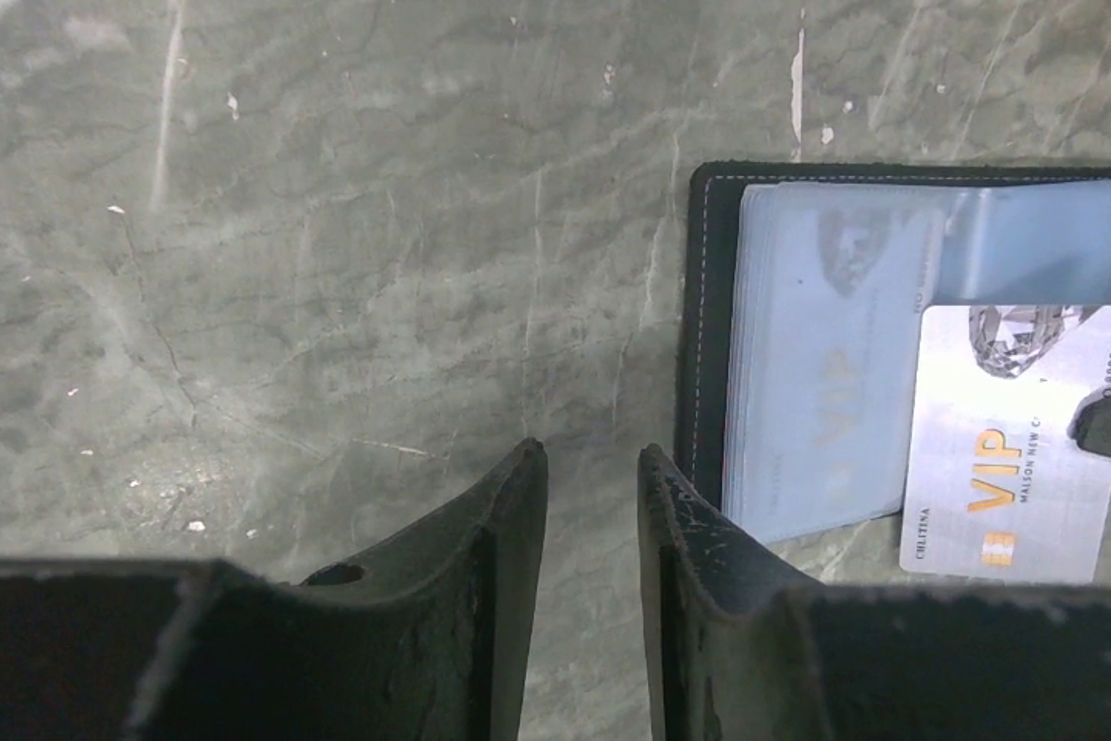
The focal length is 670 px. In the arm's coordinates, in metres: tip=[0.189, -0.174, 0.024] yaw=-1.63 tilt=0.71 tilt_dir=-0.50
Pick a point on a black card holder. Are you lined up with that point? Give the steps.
Black card holder: at (722, 178)
Where the gripper would land, going straight down: (567, 425)
Error right in the image ≈ 0.036 m
Error up in the image ≈ 0.059 m
Image right, in the arm's axes = (cos(yaw), sin(yaw)) = (cos(-1.63), sin(-1.63)) = (-0.059, -0.998)
Image up, in the arm's axes = (-sin(yaw), cos(yaw)) = (0.998, -0.059)
Move = error right * image right + error up * image up = 0.036 * (-0.059, -0.998) + 0.059 * (0.998, -0.059) = (0.057, -0.039) m
Target = tip + move = (0.189, -0.174) + (0.057, -0.039) = (0.246, -0.213) m
Length of the move = sqrt(0.057^2 + (-0.039)^2) = 0.069 m
Lined up (within 0.02 m)? 0.069 >= 0.02, so no
